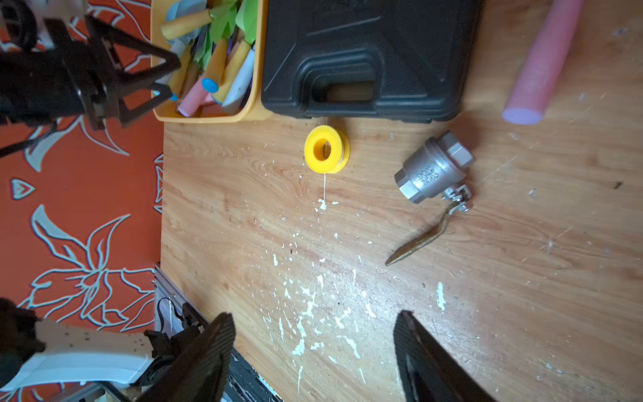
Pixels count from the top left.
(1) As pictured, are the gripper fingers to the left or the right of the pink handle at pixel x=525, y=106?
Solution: left
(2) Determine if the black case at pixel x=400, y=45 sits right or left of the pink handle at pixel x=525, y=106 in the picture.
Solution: left
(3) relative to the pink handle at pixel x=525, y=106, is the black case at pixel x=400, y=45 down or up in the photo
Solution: up
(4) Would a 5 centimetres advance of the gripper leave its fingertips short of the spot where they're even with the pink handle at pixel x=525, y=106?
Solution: yep
